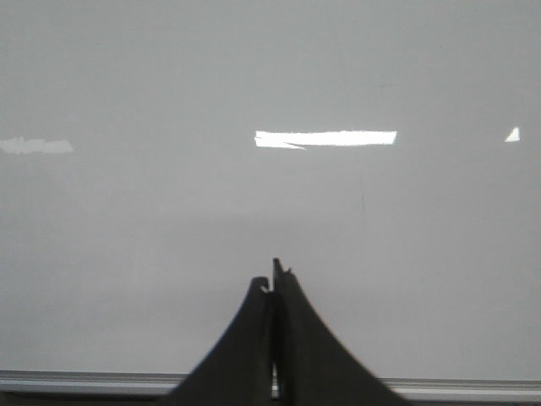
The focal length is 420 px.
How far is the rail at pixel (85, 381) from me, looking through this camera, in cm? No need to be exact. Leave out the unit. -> 36
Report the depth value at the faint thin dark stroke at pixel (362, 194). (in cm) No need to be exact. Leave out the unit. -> 35
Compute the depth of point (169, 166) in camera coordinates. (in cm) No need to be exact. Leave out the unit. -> 36
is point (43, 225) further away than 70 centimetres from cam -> No
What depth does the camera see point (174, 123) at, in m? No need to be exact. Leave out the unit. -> 0.36
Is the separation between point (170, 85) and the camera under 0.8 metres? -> Yes
